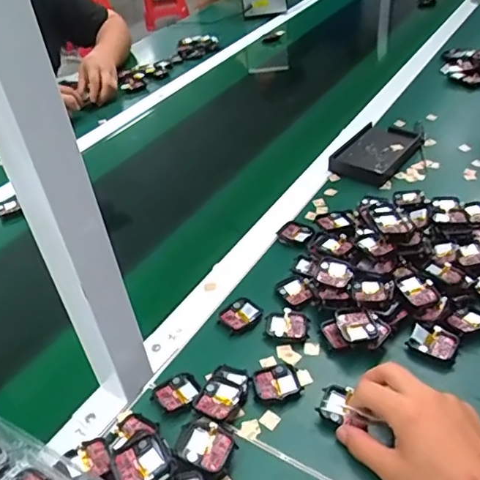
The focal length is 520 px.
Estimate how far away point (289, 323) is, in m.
0.561
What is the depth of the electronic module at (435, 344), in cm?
52.6
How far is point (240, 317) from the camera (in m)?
0.577
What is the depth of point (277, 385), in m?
0.505
